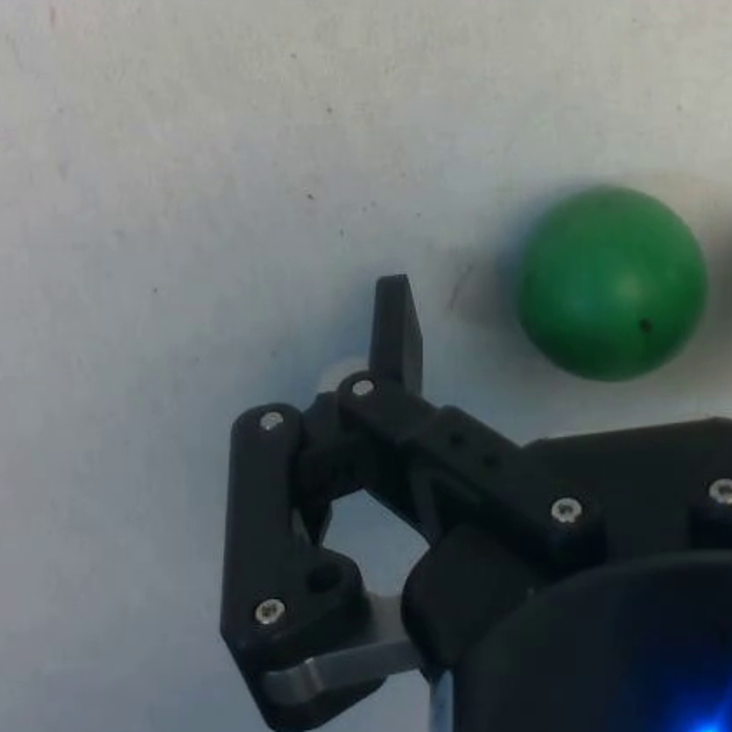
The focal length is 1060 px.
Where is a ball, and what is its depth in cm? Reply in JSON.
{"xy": [615, 282], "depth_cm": 21.8}
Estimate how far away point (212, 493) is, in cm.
30.3
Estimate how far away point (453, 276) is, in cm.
26.0
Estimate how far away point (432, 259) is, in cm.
25.7
